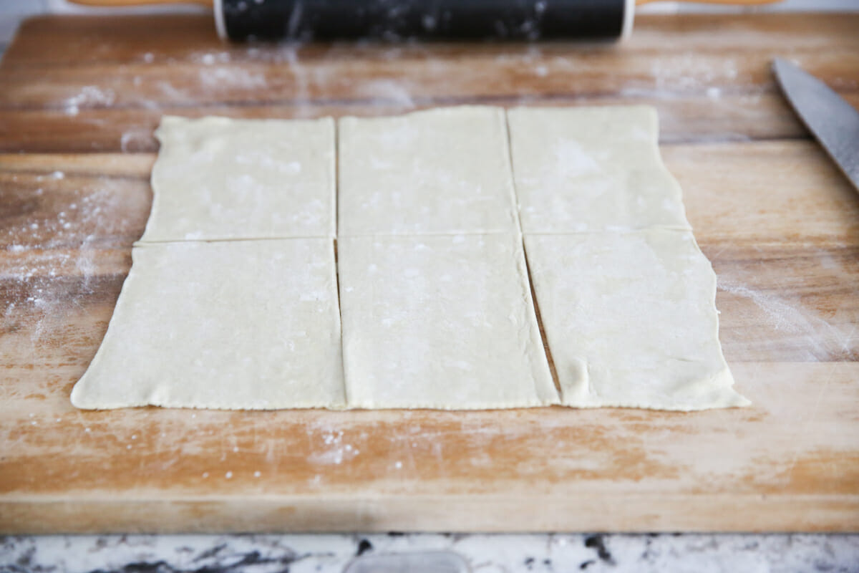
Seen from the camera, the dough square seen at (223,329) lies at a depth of 54.7 centimetres.
